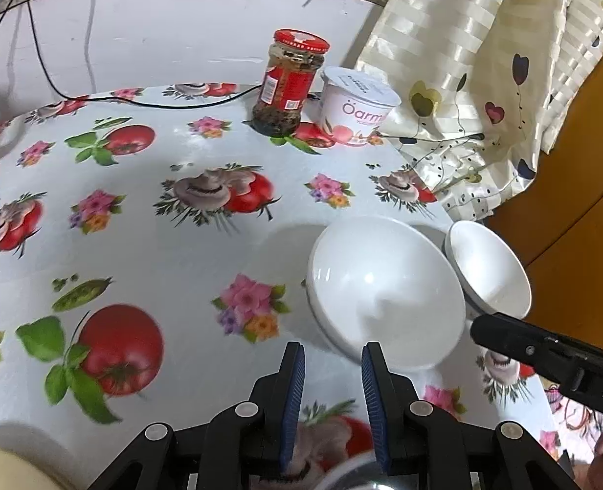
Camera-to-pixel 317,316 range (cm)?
15.8 centimeters.
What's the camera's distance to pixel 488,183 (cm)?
49.9 centimeters.
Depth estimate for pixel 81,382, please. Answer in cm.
14.8 centimeters.
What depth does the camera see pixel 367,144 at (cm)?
43.3 centimeters.
